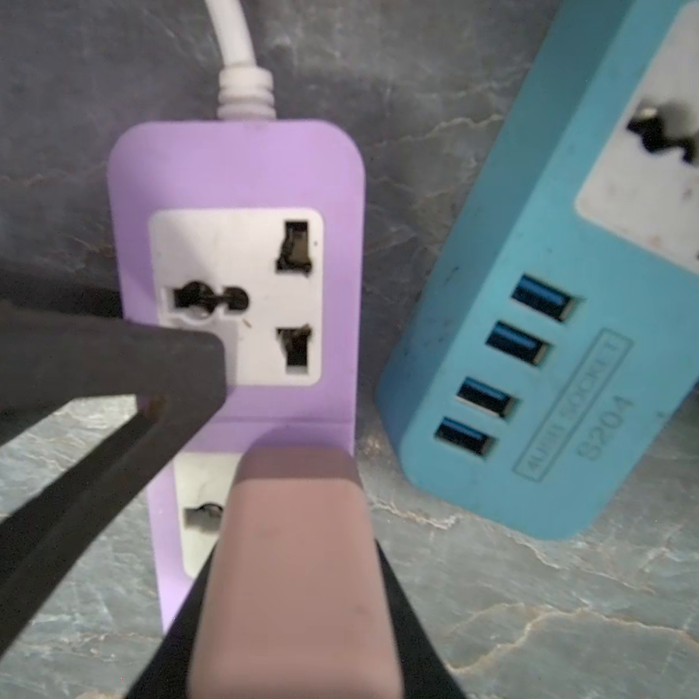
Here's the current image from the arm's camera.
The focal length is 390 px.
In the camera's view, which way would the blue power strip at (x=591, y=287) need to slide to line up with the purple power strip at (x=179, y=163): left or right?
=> left
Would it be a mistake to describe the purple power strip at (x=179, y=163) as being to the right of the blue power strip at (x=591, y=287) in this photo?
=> yes
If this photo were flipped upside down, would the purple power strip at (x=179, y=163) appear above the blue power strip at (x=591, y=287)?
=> no
